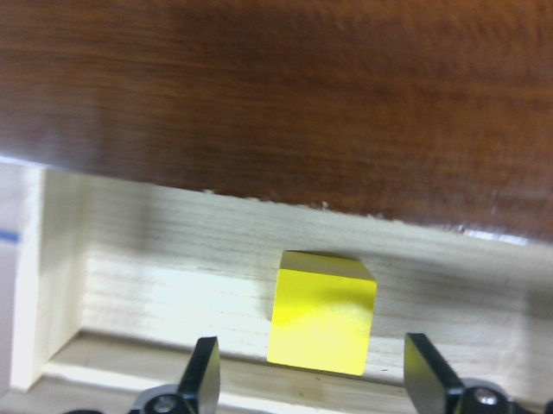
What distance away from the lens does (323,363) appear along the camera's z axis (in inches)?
7.82

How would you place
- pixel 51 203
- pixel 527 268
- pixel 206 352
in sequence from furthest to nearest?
pixel 527 268, pixel 51 203, pixel 206 352

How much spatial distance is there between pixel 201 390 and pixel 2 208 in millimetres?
367

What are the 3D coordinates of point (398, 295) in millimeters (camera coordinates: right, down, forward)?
(73, 53, 246)

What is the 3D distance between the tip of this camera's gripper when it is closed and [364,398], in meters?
0.101

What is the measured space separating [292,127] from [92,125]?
3.12 inches

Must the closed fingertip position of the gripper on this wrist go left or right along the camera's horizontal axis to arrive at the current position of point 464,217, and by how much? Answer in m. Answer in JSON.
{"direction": "right", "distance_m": 0.060}

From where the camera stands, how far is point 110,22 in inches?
6.12

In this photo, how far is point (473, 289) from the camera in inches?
9.57

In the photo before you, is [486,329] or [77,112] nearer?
[77,112]

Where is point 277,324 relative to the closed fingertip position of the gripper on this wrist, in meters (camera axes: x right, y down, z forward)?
(-0.013, 0.000, 0.038)

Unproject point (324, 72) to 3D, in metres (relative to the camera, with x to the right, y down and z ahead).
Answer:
(0.018, -0.052, 0.154)

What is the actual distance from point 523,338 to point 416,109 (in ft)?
0.583

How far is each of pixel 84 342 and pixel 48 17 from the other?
0.185 meters

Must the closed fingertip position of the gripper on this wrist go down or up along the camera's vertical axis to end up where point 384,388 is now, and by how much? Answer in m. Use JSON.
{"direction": "down", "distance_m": 0.054}

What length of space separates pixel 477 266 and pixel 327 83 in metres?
0.158

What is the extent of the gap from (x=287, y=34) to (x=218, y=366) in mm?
127

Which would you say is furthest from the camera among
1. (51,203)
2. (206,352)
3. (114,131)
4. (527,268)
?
(527,268)

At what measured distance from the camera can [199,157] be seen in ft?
0.517

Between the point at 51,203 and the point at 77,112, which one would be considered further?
the point at 51,203

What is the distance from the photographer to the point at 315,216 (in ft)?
0.799

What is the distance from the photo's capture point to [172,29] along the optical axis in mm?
155

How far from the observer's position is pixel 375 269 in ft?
0.803

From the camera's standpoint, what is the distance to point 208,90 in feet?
0.511

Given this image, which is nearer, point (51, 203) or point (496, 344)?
point (51, 203)

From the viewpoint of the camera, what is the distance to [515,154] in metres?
0.153

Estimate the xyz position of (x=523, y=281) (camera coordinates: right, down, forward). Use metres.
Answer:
(0.148, 0.044, 0.241)
